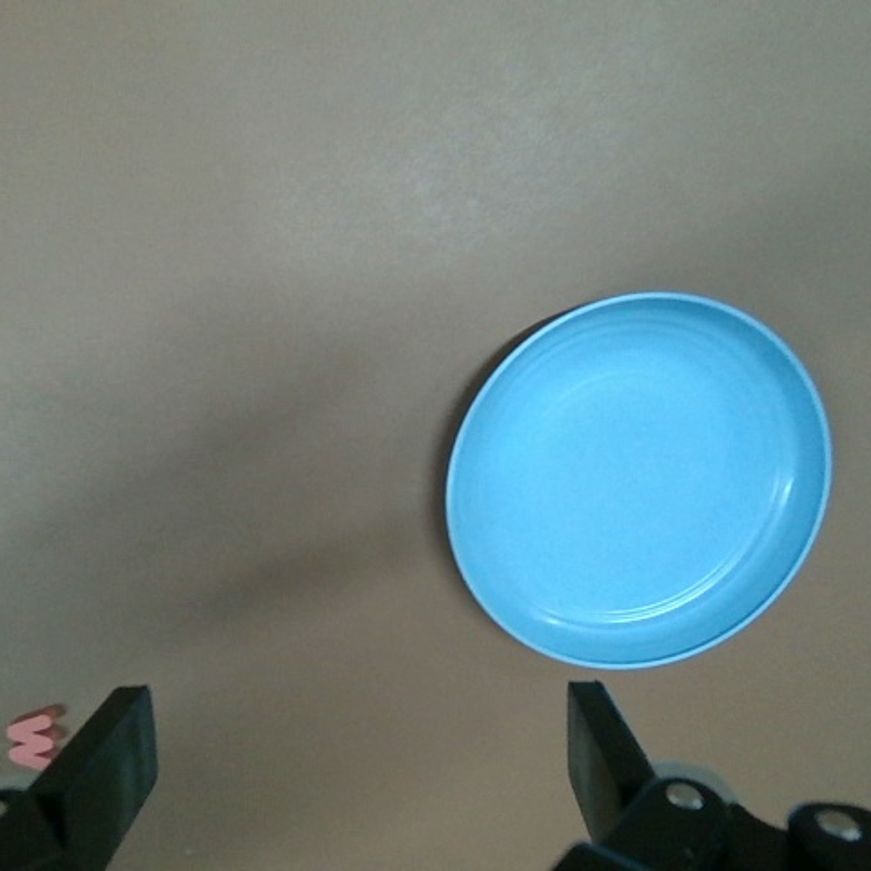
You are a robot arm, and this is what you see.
Query: How broad is the blue plate near (641, 467)?
Result: I'd put it at 195 millimetres.
Query: Depth to the blue plate near (641, 467), please.
Result: 369 millimetres or so.
